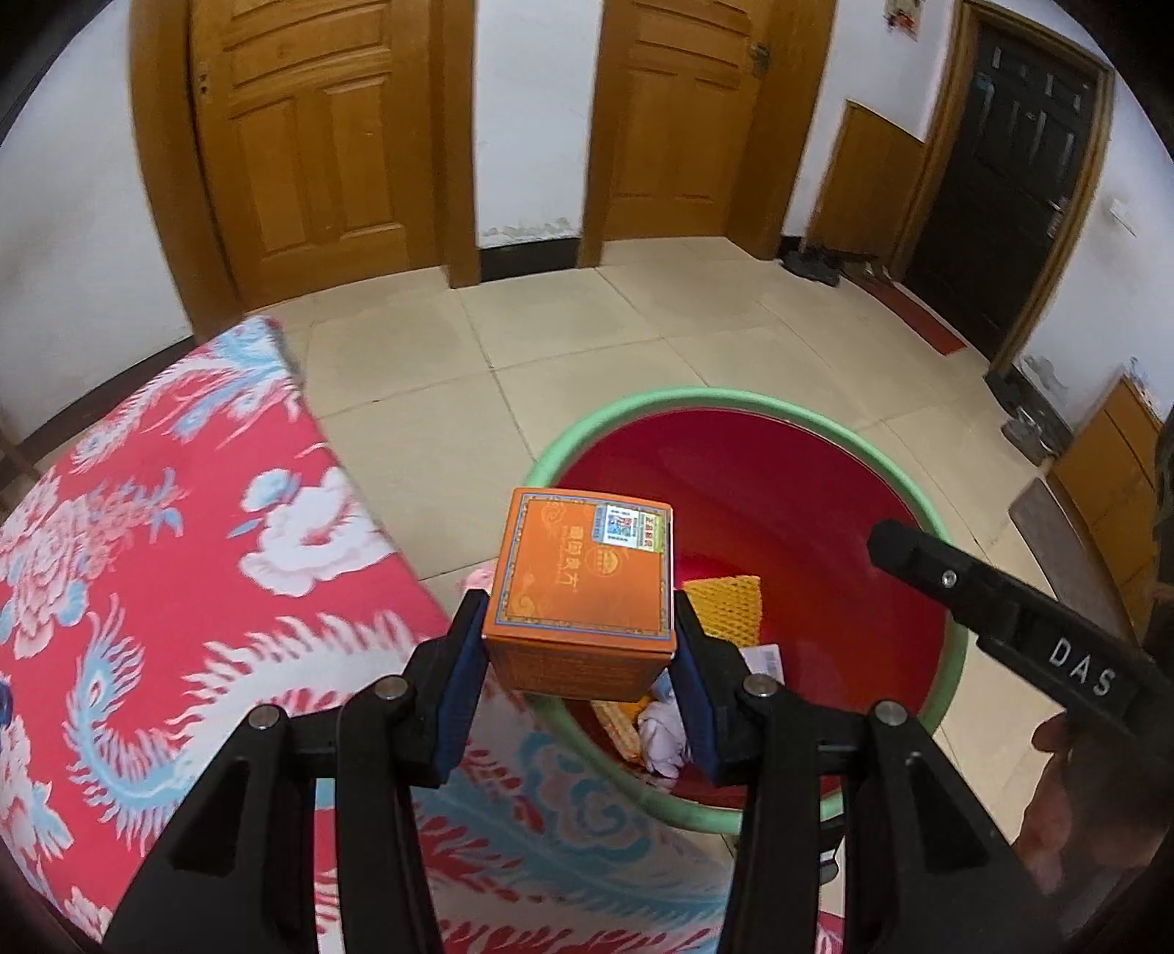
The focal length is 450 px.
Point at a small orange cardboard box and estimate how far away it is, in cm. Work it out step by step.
Pixel: (580, 601)
Opposite edges: (493, 585), (672, 604)
Span in the image = √((672 − 493)² + (604 − 585)²) = 180 px
Actual span ≈ 4.2 cm
Distance = focal length × actual span ÷ span in the image = 450 × 4.2 ÷ 180 = 10.5 cm
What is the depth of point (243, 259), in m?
1.086
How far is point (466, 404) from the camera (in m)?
1.009
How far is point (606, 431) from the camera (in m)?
0.242
